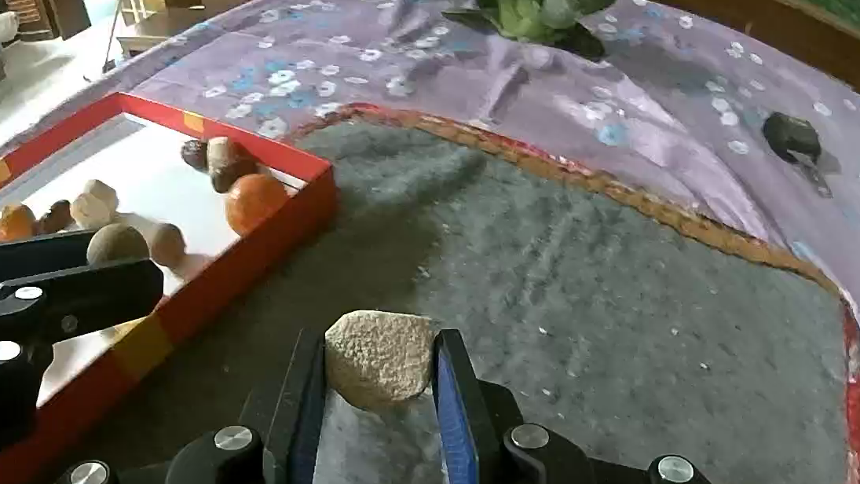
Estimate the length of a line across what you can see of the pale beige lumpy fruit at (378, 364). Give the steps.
Physical size ≈ 2.5 cm
Edges: (372, 412), (385, 311)
Size in the image = √((385 − 372)² + (412 − 311)²) = 102 px
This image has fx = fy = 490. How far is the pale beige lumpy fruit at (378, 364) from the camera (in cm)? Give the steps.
Depth = focal length × physical size ÷ size in the image = 490 × 2.5 ÷ 102 = 12.0 cm
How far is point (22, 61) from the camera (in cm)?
283.6
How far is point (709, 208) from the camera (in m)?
0.254
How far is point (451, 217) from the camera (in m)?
0.266
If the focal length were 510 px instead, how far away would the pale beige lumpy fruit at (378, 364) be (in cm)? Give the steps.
Depth = focal length × physical size ÷ size in the image = 510 × 2.5 ÷ 102 = 12.5 cm
